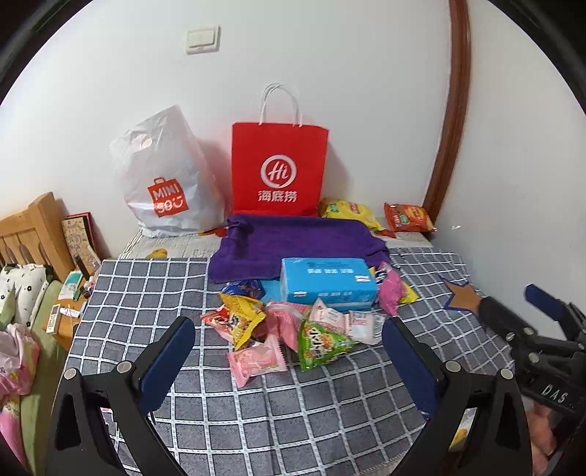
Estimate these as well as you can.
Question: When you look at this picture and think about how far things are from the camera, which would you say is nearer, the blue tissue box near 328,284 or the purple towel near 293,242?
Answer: The blue tissue box.

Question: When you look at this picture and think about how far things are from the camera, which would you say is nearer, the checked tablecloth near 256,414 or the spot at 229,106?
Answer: The checked tablecloth near 256,414.

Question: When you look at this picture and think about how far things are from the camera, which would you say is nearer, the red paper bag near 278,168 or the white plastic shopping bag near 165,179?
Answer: The white plastic shopping bag.

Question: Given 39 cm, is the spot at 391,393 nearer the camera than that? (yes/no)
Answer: Yes.

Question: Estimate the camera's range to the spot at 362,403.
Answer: Estimated at 23.7 cm.

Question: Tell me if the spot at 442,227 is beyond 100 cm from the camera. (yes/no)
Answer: No.

